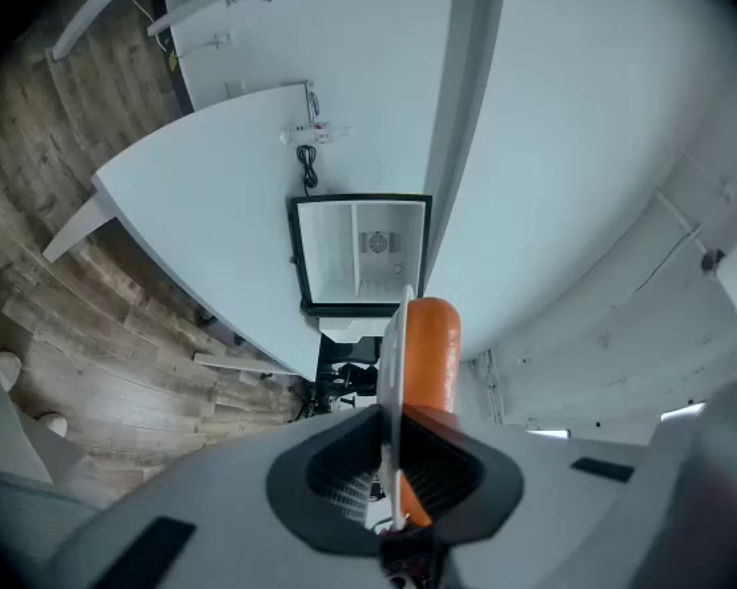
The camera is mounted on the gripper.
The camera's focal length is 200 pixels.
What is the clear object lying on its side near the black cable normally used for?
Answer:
Holding drinks or other liquids
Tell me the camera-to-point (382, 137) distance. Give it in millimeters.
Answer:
810 mm
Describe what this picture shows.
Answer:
A gripper holds a thin white item and a rounded orange object above a white table, where an open box-like container with a dark rim sits near a coiled black cable and a clear bottle.
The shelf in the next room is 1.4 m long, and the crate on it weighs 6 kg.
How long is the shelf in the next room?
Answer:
1.4 m
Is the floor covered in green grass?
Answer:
No, it looks like wood.
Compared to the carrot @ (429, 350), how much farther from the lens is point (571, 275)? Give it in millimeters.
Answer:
1226 mm
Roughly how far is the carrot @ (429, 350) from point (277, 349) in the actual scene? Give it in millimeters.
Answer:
590 mm
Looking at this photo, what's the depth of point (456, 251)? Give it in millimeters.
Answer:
1359 mm
